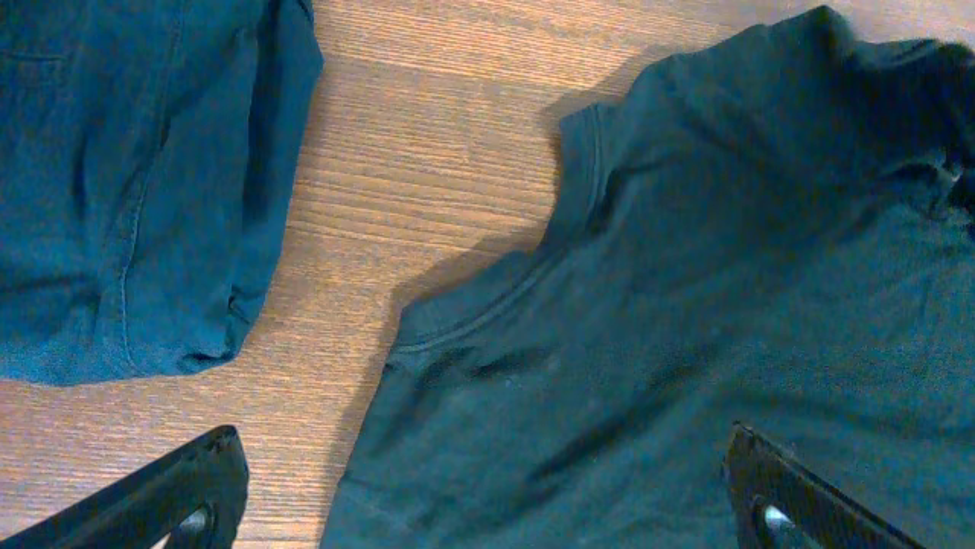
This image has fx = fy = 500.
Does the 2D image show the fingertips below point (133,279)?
yes
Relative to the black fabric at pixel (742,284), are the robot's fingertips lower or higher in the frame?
lower
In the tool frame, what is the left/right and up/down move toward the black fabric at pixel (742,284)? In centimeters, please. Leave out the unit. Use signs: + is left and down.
-14.4, 5.5
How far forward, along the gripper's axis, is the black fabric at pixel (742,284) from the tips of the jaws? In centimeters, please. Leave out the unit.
17.8
